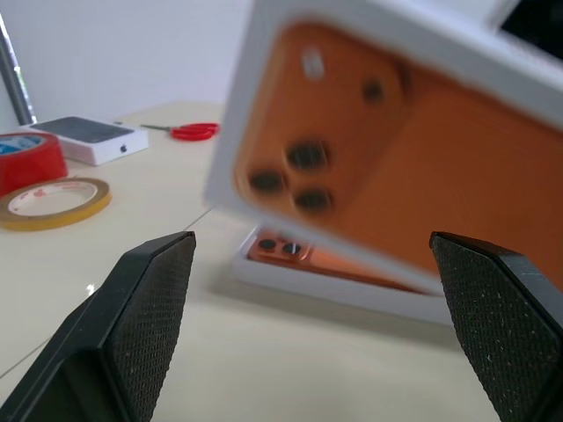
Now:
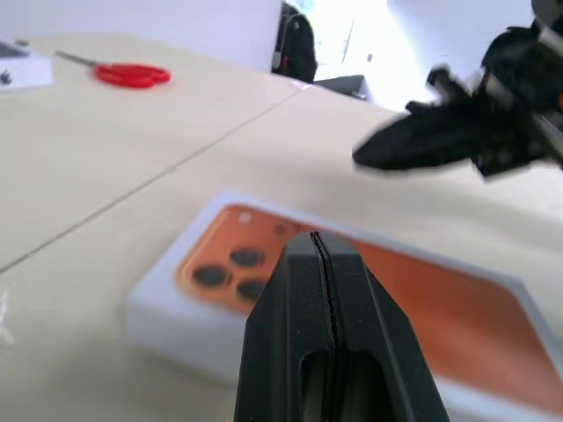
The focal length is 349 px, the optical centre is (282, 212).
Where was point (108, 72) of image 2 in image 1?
[180, 132]
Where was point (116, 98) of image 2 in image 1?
[190, 149]
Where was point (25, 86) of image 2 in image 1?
[133, 151]
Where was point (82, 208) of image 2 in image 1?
[194, 213]
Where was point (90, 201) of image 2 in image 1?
[197, 209]
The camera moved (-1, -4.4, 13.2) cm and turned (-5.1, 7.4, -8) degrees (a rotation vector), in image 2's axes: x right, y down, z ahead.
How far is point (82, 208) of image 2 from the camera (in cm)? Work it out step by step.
Same point in image 1: (194, 213)
Lens distortion: small
Without the rotation = (194, 213) rotated by (5.1, -7.4, 8) degrees = (147, 165)
Parallax in x = 147 - 82 = 65 px
Pixels from centre = 147 - 282 = -135 px
Depth = (focal length · move right - pixels from centre · move ahead) / parallax = (349 · (-1) - (-135) · 13.2) / 65 = (-349 - (-1782)) / 65 = 1433 / 65 = 22.0 cm
